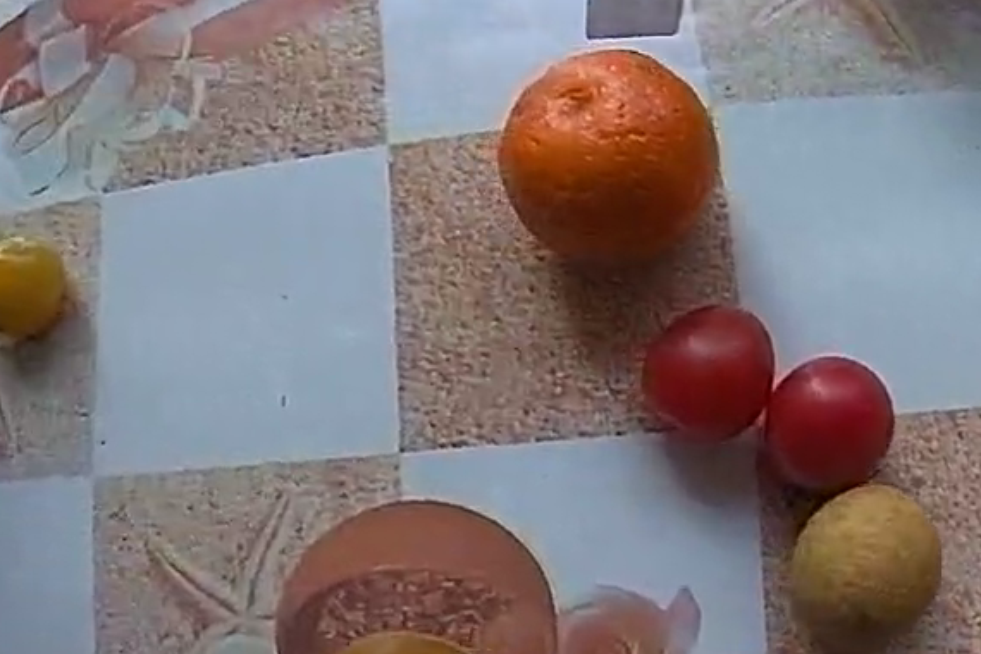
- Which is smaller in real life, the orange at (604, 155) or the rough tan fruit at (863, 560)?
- The rough tan fruit
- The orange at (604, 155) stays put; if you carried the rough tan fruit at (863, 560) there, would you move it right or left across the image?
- Left
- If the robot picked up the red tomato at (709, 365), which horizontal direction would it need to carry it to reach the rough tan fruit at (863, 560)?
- Right
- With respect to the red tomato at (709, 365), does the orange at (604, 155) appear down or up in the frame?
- Up
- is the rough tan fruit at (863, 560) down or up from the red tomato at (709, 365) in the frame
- Down
